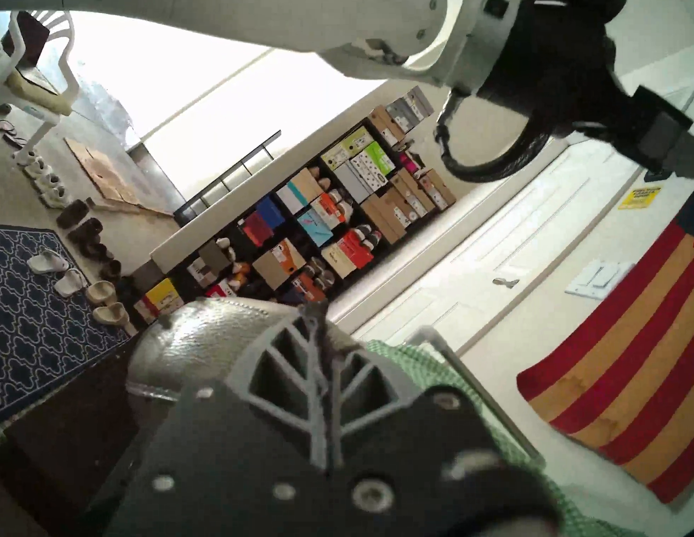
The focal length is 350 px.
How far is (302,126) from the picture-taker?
4.286 m

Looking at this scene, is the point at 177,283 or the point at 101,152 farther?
the point at 101,152

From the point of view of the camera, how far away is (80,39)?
3615 millimetres

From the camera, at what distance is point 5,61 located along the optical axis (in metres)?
0.958

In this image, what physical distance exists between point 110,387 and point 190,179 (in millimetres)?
3530

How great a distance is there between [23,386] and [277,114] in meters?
4.135

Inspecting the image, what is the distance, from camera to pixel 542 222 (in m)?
1.328

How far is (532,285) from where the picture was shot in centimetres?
86.1

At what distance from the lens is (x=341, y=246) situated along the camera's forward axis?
76.99 inches

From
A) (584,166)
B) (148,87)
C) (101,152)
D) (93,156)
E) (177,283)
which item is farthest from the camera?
(148,87)

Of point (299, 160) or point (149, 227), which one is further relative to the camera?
point (149, 227)

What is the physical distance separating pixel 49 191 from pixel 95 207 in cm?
57.1

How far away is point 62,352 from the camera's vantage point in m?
1.141

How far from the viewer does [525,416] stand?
1.860 ft

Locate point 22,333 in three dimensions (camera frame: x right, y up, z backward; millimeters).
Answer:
(-1128, -253, -1002)

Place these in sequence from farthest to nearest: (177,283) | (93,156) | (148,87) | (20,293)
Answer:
(148,87)
(93,156)
(177,283)
(20,293)

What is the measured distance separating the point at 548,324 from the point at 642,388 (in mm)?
280

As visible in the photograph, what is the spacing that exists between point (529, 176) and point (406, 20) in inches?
73.88

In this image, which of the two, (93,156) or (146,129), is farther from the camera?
(146,129)

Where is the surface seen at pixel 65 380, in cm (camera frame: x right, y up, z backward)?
(-99.5, -42.1, -107.5)

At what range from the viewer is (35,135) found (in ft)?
4.758

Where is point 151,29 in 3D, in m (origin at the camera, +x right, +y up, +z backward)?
(-2.638, 3.210, -3.860)

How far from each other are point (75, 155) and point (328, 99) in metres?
3.098
